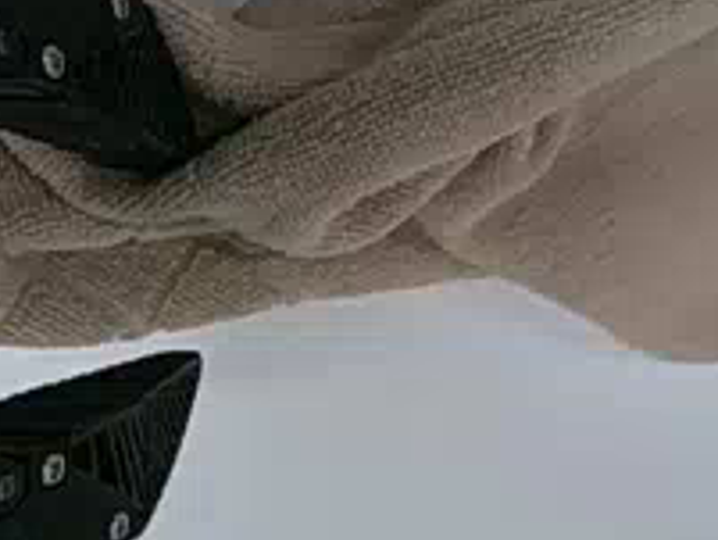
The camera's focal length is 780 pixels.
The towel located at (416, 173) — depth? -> It's about 21.3 cm away.
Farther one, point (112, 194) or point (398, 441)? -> My answer is point (398, 441).
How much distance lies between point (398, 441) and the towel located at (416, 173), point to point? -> roughly 12.6 cm
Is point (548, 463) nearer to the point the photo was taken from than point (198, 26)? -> No.
